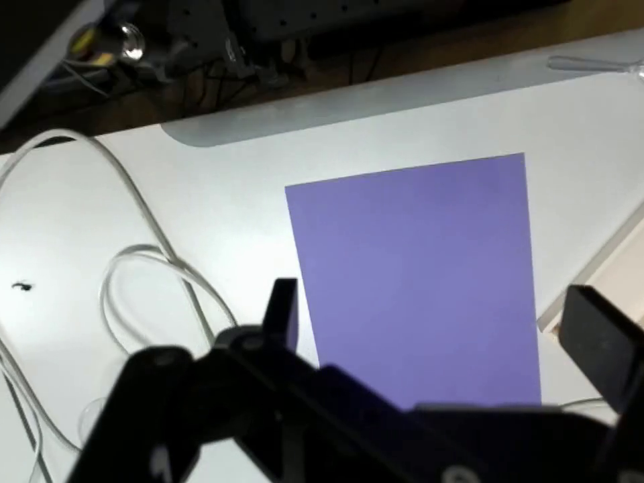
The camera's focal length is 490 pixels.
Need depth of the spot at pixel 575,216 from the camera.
514 millimeters

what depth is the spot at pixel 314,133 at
519 millimeters

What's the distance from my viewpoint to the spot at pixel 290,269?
576 millimeters

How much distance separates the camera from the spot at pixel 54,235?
607 millimeters

